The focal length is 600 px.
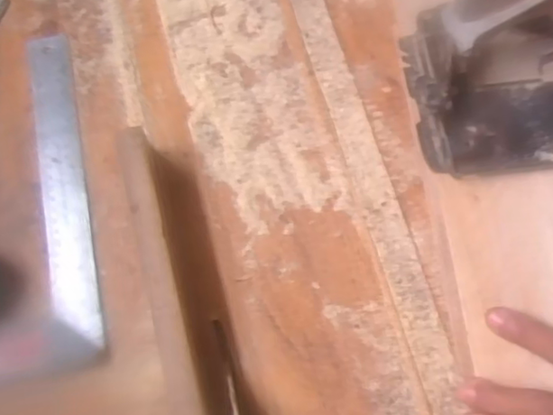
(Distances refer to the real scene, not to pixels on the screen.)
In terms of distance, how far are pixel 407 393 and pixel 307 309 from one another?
0.318 ft

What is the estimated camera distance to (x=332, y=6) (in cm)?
56.0

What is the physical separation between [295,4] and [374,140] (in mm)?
155

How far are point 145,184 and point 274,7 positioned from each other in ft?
0.74

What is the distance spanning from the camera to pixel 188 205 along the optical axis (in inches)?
19.53

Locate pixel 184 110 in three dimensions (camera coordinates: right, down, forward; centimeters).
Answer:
(-8.1, -8.5, 52.4)

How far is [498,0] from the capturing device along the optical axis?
365 millimetres

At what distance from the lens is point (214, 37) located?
21.63 inches

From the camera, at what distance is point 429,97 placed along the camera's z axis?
40.2 cm

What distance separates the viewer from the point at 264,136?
520mm

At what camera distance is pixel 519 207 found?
1.349ft

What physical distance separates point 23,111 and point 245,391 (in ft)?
1.02

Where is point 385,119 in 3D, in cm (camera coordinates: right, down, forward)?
(9.5, -7.6, 52.5)

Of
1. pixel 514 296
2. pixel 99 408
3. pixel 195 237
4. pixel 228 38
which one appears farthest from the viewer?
pixel 228 38

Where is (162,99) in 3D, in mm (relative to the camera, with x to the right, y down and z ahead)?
(-101, -96, 529)

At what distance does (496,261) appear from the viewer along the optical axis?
396 millimetres

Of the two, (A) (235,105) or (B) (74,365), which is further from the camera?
(A) (235,105)

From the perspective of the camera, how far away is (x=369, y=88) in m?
0.54

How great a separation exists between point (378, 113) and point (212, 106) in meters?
0.14

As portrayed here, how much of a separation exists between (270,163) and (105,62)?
0.595 feet

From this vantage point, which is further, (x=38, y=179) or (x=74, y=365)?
(x=38, y=179)

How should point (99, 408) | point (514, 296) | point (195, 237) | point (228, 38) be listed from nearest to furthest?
point (514, 296), point (99, 408), point (195, 237), point (228, 38)

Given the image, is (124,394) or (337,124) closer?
(124,394)
